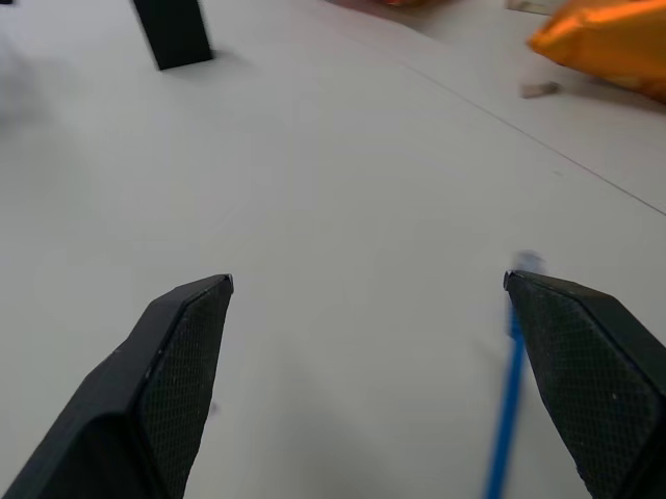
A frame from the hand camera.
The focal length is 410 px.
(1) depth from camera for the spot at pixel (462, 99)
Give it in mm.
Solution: about 282 mm
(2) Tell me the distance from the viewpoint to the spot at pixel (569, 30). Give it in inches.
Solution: about 9.5 in
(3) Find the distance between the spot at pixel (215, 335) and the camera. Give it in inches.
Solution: about 3.5 in
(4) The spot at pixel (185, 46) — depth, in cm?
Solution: about 31.3 cm
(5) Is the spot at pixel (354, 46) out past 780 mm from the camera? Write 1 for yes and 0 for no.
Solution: 0
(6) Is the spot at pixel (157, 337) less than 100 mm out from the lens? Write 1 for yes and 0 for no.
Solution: 1
